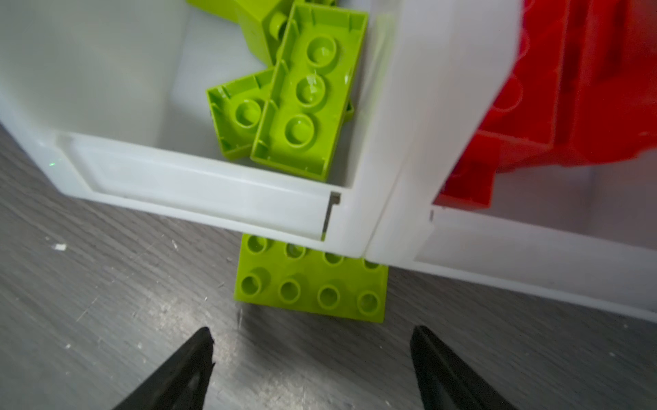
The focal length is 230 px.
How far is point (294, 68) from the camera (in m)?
0.098
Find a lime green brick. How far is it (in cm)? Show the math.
Position in the image: (288, 276)
Edge pixels: (238, 267), (386, 290)
Apparent span = √((386 - 238)² + (290 - 267)²) = 150 px
True span ≈ 6.3 cm
Depth = focal length · true span / apparent span = 230 · 6.3 / 150 = 9.7 cm
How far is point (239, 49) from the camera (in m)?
0.124
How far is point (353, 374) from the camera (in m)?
0.112
